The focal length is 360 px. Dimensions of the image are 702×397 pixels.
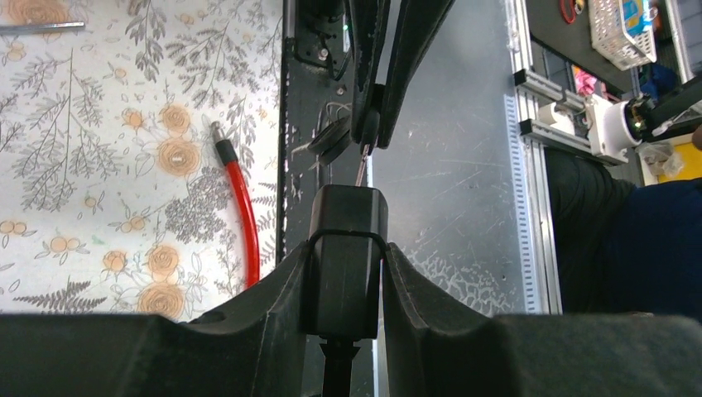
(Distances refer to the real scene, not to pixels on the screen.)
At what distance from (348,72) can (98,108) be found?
306mm

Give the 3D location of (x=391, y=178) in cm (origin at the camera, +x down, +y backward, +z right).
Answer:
(-3.5, -51.5, 5.5)

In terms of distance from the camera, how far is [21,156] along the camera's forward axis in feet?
0.98

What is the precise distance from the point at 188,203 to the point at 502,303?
515 millimetres

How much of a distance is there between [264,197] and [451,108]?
375mm

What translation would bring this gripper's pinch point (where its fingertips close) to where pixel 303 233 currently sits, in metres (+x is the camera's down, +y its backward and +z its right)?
(0.019, -0.279, -0.057)

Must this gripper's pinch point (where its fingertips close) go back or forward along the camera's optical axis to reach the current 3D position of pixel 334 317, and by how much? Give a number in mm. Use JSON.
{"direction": "back", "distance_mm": 40}

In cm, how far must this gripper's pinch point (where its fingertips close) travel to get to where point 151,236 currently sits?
27.3

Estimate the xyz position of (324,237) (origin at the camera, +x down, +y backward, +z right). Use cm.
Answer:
(1.1, -11.4, -0.9)

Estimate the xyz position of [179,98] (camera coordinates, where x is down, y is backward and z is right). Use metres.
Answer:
(-0.110, -0.377, -0.185)

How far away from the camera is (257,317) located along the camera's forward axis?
2.85 inches

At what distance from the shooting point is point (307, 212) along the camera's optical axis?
1.431 feet

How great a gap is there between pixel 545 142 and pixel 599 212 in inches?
9.43

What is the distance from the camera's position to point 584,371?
0.102 feet

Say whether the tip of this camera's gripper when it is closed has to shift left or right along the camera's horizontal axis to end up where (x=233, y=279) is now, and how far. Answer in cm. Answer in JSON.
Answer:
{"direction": "left", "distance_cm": 12.4}

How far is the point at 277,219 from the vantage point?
0.41 m

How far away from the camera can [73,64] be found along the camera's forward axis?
13.00 inches

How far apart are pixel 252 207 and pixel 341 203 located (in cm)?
29.2

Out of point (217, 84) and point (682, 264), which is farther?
point (682, 264)

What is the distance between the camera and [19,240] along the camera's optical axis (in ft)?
0.95

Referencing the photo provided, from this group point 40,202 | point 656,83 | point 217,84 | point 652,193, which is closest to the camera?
point 40,202

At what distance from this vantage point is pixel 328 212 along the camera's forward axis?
0.380ft

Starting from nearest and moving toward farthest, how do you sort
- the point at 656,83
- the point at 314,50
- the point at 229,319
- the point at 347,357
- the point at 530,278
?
the point at 229,319, the point at 347,357, the point at 314,50, the point at 530,278, the point at 656,83

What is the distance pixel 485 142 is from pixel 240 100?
445 mm

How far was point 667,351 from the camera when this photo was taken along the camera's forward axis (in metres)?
0.03

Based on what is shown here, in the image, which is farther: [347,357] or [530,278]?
[530,278]

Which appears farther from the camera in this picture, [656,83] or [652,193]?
[656,83]
